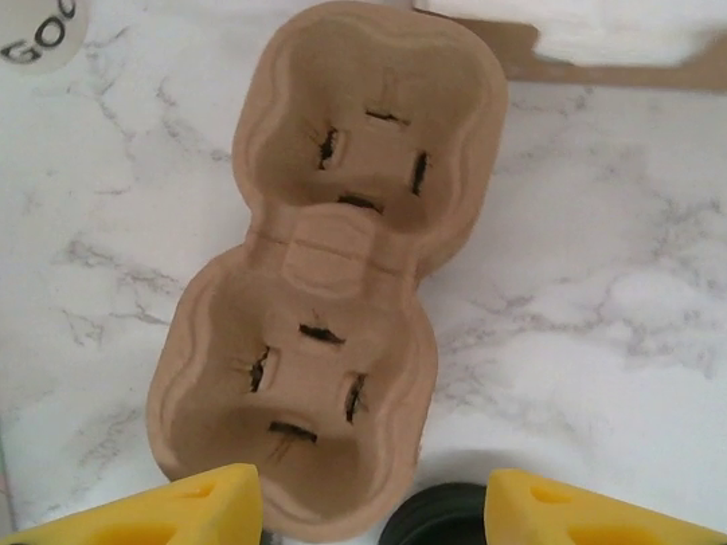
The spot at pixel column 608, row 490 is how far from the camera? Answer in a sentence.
The distance from the camera to the spot at pixel column 608, row 490 is 26.3 cm.
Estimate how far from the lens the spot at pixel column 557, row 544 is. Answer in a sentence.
The depth of the spot at pixel column 557, row 544 is 6.3 cm.
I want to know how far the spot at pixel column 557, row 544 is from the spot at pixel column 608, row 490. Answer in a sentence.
The spot at pixel column 608, row 490 lies at a distance from the spot at pixel column 557, row 544 of about 23.6 cm.
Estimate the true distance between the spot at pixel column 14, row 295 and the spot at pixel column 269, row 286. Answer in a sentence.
A straight line from the spot at pixel column 14, row 295 to the spot at pixel column 269, row 286 would be 17.3 cm long.
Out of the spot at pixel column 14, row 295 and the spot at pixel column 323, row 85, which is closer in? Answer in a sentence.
Comparing the spot at pixel column 14, row 295 and the spot at pixel column 323, row 85, the smaller distance from the camera belongs to the spot at pixel column 323, row 85.
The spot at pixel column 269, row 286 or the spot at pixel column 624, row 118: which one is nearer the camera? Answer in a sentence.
From the camera's viewpoint, the closer of the spot at pixel column 269, row 286 and the spot at pixel column 624, row 118 is the spot at pixel column 269, row 286.
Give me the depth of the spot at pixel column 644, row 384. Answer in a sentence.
The camera is separated from the spot at pixel column 644, row 384 by 27.0 cm.
